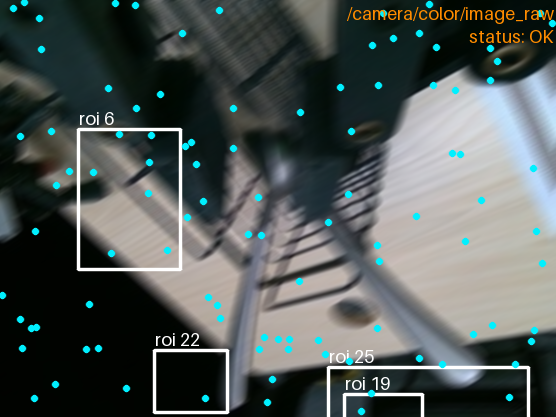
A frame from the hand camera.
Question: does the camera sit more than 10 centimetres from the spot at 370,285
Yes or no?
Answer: yes

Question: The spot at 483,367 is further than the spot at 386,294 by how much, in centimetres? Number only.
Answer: 120.1

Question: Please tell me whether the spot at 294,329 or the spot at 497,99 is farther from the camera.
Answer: spot at 294,329

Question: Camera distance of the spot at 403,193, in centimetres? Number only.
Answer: 31.8

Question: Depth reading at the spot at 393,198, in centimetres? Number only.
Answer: 32.3

